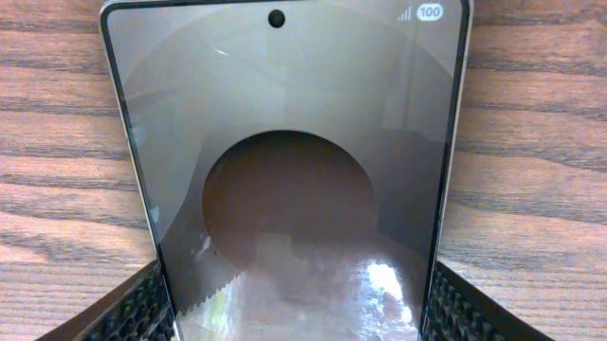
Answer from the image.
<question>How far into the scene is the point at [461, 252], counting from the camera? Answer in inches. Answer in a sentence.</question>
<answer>The depth of the point at [461, 252] is 4 in.</answer>
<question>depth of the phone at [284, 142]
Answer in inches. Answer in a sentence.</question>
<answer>Relative to the camera, the phone at [284, 142] sits at a depth of 3 in.</answer>
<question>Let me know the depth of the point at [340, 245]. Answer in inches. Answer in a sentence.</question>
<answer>The estimated depth of the point at [340, 245] from the camera is 3 in.</answer>
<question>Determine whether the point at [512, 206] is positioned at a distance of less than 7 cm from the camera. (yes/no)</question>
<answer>No.</answer>
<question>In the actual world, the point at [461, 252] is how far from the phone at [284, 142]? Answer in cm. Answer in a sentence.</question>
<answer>The phone at [284, 142] lies at a distance from the point at [461, 252] of about 6 cm.</answer>
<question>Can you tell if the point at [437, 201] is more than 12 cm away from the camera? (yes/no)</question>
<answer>No.</answer>
